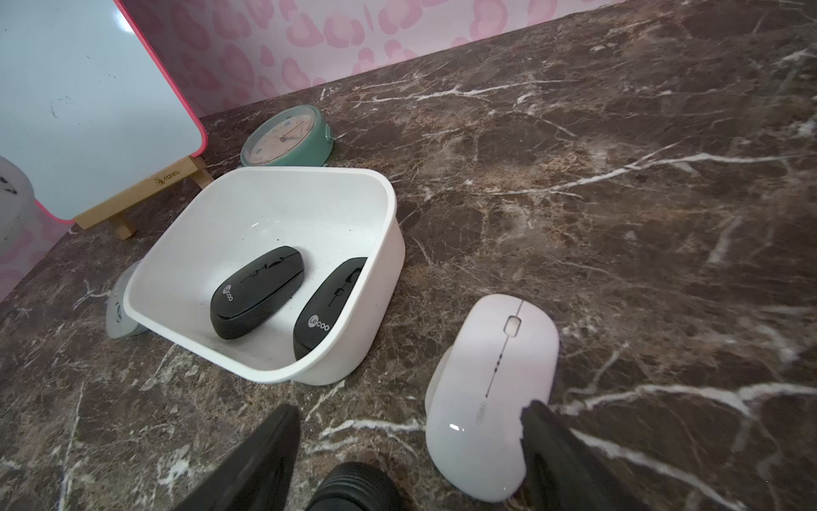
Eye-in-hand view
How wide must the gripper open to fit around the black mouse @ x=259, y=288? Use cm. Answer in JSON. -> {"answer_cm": 5.1}
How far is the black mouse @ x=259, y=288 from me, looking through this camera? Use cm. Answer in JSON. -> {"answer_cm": 25.9}
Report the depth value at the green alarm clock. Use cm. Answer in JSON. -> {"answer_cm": 38.2}
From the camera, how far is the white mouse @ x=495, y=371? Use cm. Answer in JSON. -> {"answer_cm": 16.1}
